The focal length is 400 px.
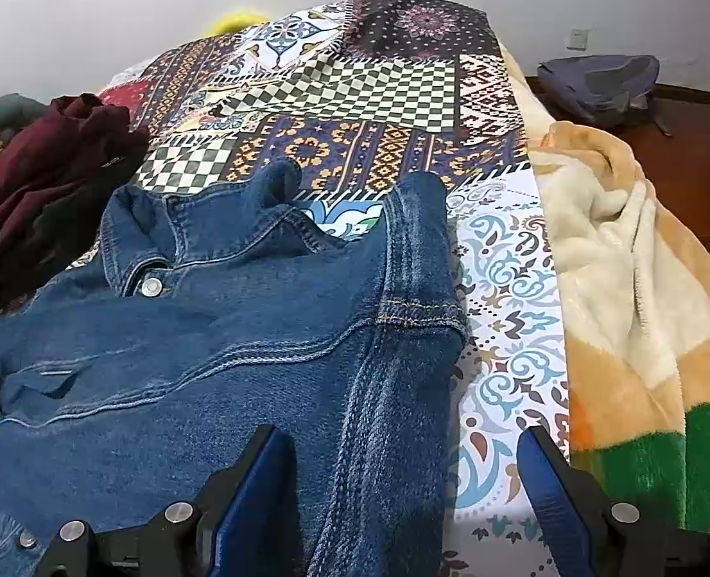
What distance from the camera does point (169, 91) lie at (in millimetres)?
560

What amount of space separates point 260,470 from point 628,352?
0.149 metres

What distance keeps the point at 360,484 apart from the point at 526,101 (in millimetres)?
472

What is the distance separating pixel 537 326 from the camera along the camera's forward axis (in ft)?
0.467

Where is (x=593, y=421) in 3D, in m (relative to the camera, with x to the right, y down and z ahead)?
(0.079, 0.043, 0.110)

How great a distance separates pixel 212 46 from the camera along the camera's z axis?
0.614m

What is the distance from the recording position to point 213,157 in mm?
358

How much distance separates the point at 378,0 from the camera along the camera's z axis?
571 mm

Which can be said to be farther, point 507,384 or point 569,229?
point 569,229

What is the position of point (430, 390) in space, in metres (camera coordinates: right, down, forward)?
(0.023, 0.031, 0.119)

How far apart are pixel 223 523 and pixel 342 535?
0.036 meters

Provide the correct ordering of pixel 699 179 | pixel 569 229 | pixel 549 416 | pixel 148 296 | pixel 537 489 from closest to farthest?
pixel 537 489 → pixel 549 416 → pixel 569 229 → pixel 148 296 → pixel 699 179

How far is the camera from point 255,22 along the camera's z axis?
1141 mm

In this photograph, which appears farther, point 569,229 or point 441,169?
point 441,169

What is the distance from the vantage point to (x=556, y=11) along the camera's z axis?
42.37 inches

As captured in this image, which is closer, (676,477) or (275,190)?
(676,477)

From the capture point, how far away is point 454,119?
0.399m

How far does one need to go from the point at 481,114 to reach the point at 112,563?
1.519ft

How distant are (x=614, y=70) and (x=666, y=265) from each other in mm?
1273

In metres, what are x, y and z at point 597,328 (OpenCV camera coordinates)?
(0.097, 0.014, 0.137)

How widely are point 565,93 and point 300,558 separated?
1.422 m

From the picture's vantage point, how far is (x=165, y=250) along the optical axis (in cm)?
30.0

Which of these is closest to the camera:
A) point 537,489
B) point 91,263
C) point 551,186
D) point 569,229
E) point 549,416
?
point 537,489
